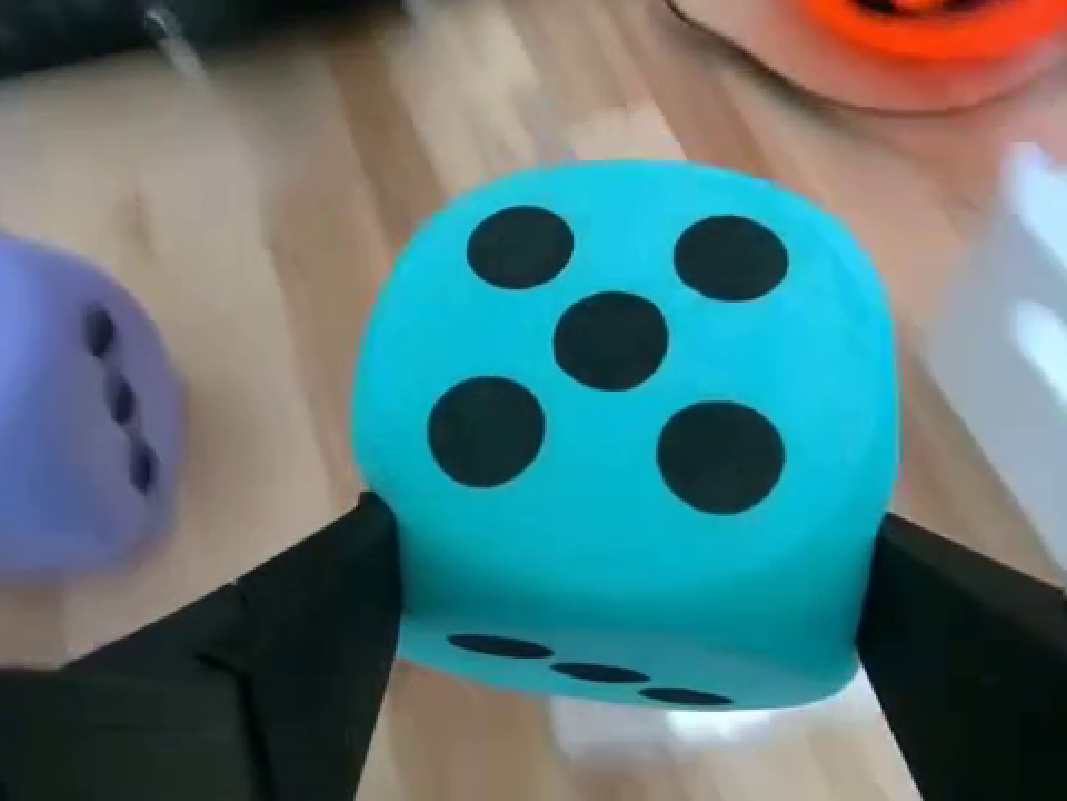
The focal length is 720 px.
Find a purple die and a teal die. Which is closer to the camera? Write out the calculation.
Purple die: pixel (10, 377), depth ~ 17.7 cm
Teal die: pixel (627, 399), depth ~ 9.0 cm
Depths: 9.0 < 17.7
Closer to the camera: teal die
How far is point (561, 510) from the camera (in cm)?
8.8
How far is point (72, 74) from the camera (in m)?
0.325
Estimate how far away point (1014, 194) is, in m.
0.202
